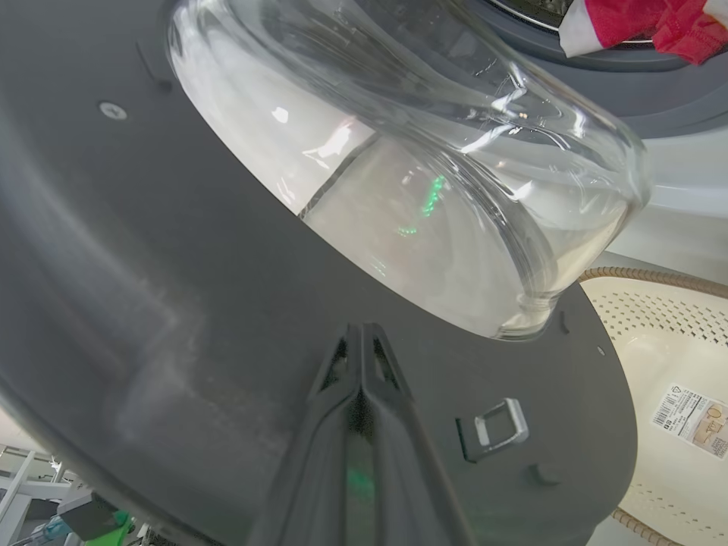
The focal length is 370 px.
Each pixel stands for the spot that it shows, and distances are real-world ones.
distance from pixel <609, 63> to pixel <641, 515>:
45.0 centimeters
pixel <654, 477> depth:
44.1 centimeters
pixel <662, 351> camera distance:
49.1 centimeters
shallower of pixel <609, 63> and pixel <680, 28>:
pixel <680, 28>
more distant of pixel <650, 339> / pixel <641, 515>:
pixel <650, 339>
